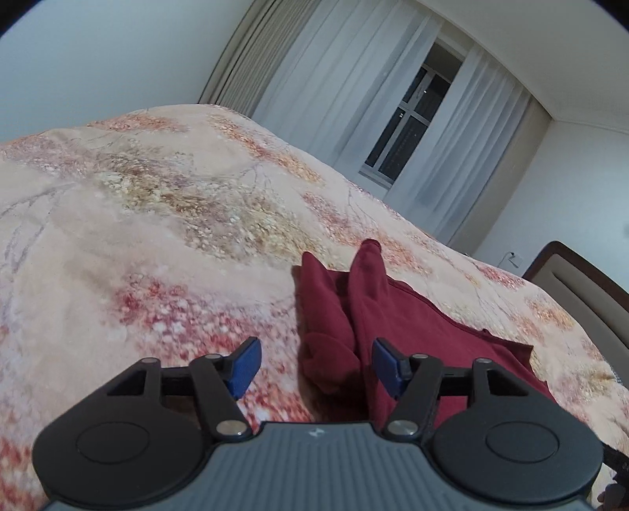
Estimate the real-world distance between the spot at pixel (x=425, y=70) and the spot at pixel (x=443, y=235). Tell me briefly.
roughly 2.00 m
does the spot at pixel (x=425, y=70) exceed 4 m in distance from the camera
nope
Depth to the spot at pixel (x=322, y=136), please. Answer in a sentence.
The depth is 2.43 m.
Tell me: the bedspread at pixel (x=137, y=220) or the spot at pixel (x=263, y=28), which is nearer the camera? Tell me briefly.
The bedspread at pixel (x=137, y=220).
farther from camera: the spot at pixel (x=443, y=235) or the spot at pixel (x=556, y=357)? Tell me briefly.
The spot at pixel (x=443, y=235).
The spot at pixel (x=385, y=70) is how far from the camera? Answer in a sentence.
It's about 2.14 m away.
What's the distance between the bedspread at pixel (x=137, y=220) and the spot at pixel (x=385, y=70)? Tell me briefly.
Roughly 2.75 m in a straight line.
Depth reading at the spot at pixel (x=466, y=240)? Answer in a sentence.
The depth is 2.83 m.
